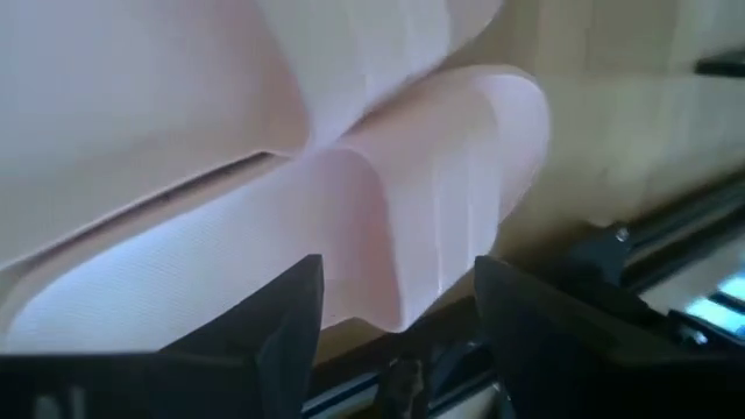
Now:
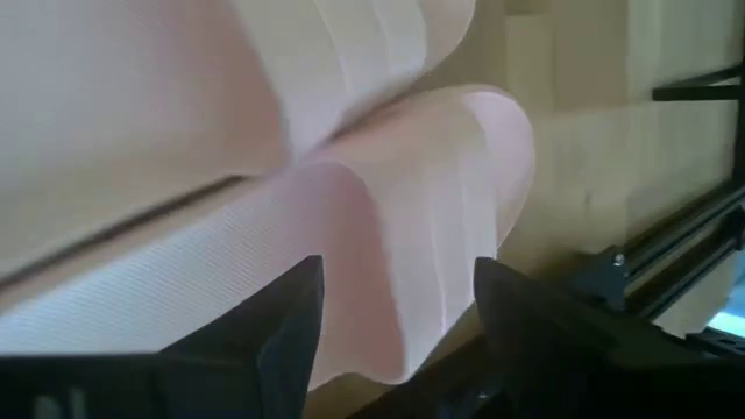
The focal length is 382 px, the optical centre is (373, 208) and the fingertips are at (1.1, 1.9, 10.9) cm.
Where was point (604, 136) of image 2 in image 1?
[634, 109]
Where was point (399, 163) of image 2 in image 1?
[413, 152]
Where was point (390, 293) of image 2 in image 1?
[392, 268]
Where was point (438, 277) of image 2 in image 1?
[438, 251]
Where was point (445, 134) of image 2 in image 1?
[460, 122]
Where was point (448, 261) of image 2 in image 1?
[448, 242]
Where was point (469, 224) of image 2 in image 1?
[473, 205]
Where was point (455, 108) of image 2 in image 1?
[471, 95]
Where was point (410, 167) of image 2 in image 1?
[423, 155]
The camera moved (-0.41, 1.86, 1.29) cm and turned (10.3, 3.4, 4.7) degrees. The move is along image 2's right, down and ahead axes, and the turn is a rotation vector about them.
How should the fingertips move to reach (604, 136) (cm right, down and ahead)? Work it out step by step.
Match in image 1: (634, 109)
Lens distortion: small
Without the rotation = (634, 109) rotated by (-10.3, -3.4, -4.7) degrees = (589, 163)
Shift in y = 163 - 136 = 27 px
Pixels from centre = 163 - 208 = -45 px
Depth = (focal length · move down - pixels from centre · move ahead) / shift = (382 · 1.86 - (-45) · 1.29) / 27 = (710.52 - (-58.05)) / 27 = 768.57 / 27 = 28.5 cm
Right of the camera ≈ 17.4 cm
Down from the camera ≈ -5.4 cm
Offset = (right, down, depth) - fingertips = (17.4, -5.4, 28.5) - (1.1, 1.9, 10.9) = (16.3, -7.3, 17.6) cm
Between the fingers? no
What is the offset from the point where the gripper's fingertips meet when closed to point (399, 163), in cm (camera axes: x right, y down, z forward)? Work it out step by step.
Match in image 1: (413, 152)
Lens distortion: small
Without the rotation = (413, 152) rotated by (-10.3, -3.4, -4.7) degrees = (388, 219)
Shift in y = 219 - 163 = 56 px
Pixels from centre = 219 - 208 = 11 px
Depth = (focal length · move down - pixels from centre · move ahead) / shift = (382 · 1.86 - 11 · 1.29) / 56 = (710.52 - 14.19) / 56 = 696.33 / 56 = 12.4 cm
Right of the camera = (x - centre x) · depth / focal length = (399 - 373) · 12.4 / 382 = 0.8 cm
Down from the camera = (y - centre y) · depth / focal length = (163 - 208) · 12.4 / 382 = -1.5 cm
Offset = (right, down, depth) - fingertips = (0.8, -1.5, 12.4) - (1.1, 1.9, 10.9) = (-0.3, -3.4, 1.5) cm
Between the fingers? no
